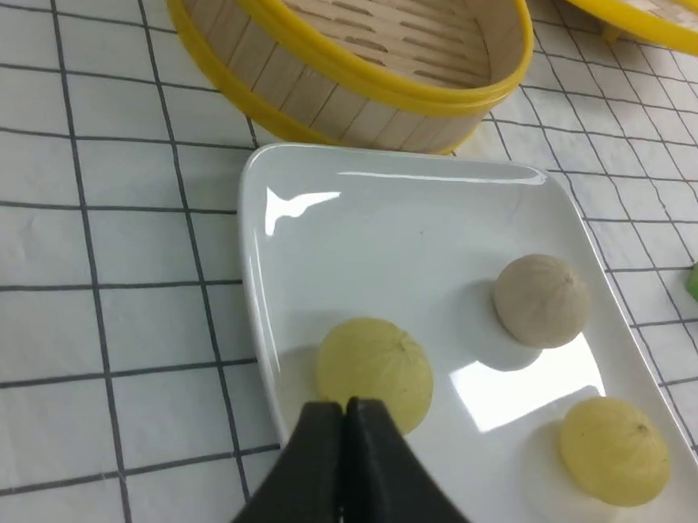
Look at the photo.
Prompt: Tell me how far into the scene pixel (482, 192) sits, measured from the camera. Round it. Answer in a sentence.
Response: From the lens, pixel (482, 192) is about 44 centimeters away.

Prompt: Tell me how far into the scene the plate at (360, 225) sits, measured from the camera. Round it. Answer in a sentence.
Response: From the lens, the plate at (360, 225) is about 38 centimeters away.

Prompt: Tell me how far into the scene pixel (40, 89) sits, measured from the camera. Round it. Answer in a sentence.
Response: From the lens, pixel (40, 89) is about 34 centimeters away.

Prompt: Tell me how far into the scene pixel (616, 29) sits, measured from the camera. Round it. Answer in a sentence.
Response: From the lens, pixel (616, 29) is about 68 centimeters away.

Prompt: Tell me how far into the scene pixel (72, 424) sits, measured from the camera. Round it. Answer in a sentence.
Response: From the lens, pixel (72, 424) is about 27 centimeters away.

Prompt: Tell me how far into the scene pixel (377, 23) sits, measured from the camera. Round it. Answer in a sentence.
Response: From the lens, pixel (377, 23) is about 44 centimeters away.

